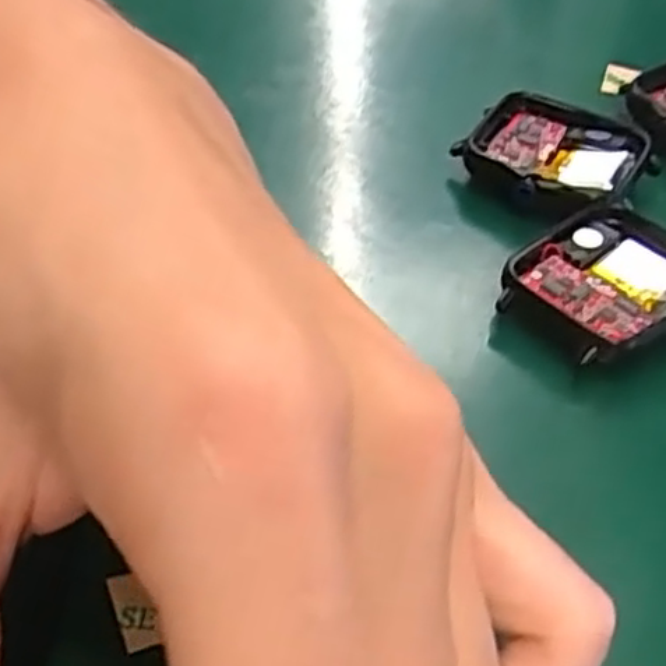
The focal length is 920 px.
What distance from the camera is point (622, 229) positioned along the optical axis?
0.733 feet

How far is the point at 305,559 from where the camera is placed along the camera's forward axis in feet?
0.284

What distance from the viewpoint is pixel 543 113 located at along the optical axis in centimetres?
25.9

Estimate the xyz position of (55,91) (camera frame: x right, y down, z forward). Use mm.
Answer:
(-43, -37, 150)

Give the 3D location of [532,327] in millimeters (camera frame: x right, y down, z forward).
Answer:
(44, -1, 205)

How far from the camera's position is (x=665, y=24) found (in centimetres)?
35.8

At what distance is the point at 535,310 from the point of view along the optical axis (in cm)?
20.2

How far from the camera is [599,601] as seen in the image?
0.135 meters

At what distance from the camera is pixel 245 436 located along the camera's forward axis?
0.291ft

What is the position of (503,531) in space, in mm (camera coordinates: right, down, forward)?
(26, 31, 140)

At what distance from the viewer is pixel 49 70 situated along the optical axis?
0.502 ft

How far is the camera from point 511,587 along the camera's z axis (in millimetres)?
137
